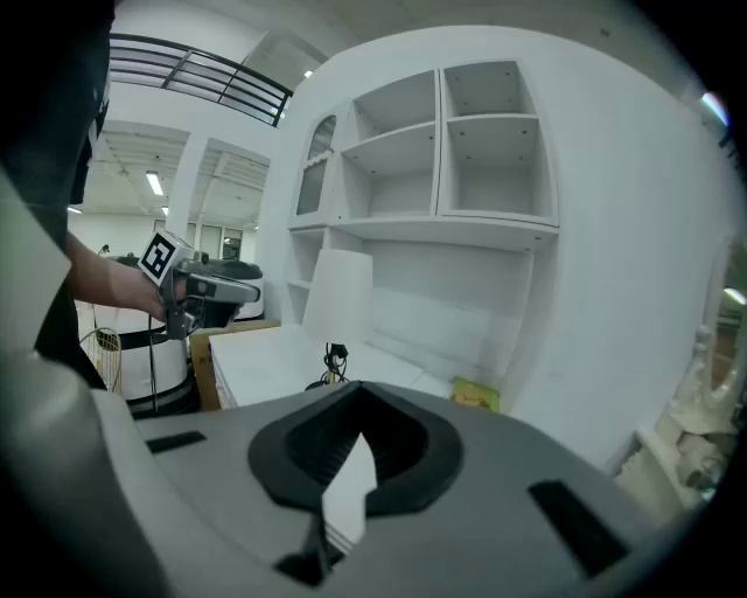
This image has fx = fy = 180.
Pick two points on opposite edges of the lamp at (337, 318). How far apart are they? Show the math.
Real size ≈ 13.3 cm
Opposite edges: (304, 317), (369, 320)
Apparent size = √((369 - 304)² + (320 - 317)²) = 65 px
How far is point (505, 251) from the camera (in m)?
0.52
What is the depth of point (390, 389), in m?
0.10
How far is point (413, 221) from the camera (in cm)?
45.0
